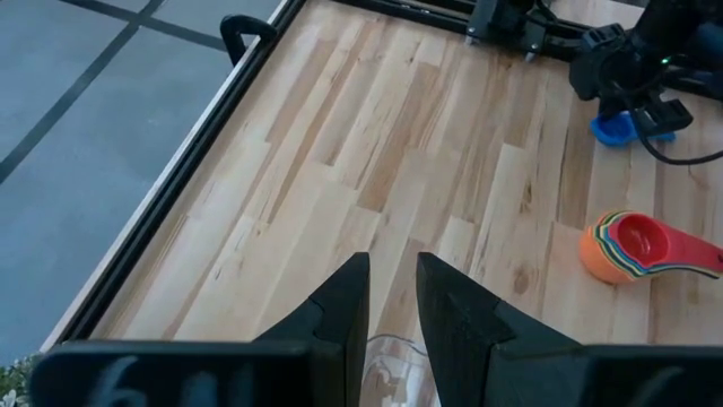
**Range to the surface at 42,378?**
3.6 cm

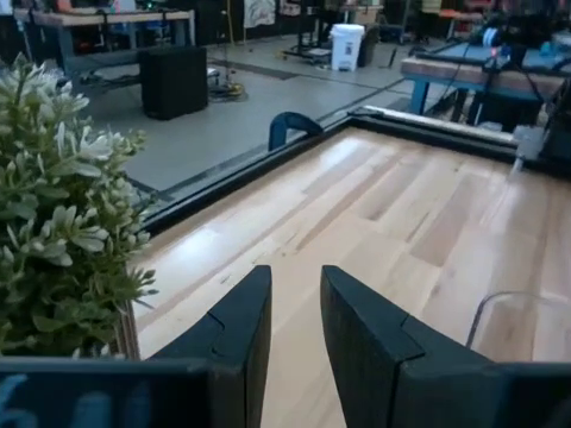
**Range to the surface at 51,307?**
12.0 cm

